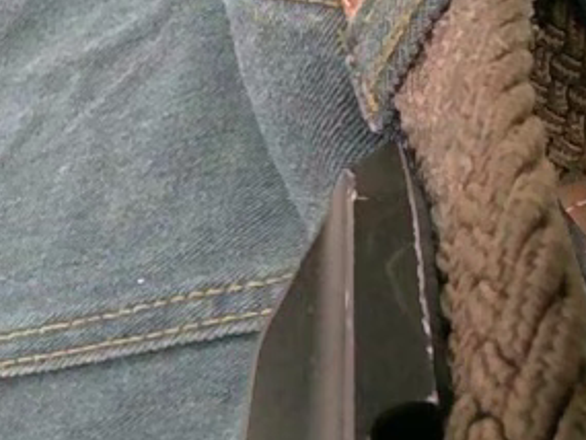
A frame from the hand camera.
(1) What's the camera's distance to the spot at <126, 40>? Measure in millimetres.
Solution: 206 millimetres
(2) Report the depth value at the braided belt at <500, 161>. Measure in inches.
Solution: 2.6 inches
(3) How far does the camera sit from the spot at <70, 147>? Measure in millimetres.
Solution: 201 millimetres
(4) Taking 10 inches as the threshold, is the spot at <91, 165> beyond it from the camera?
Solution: no
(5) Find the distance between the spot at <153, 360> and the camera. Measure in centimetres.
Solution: 16.3 centimetres
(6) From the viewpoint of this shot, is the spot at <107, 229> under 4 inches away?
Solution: no
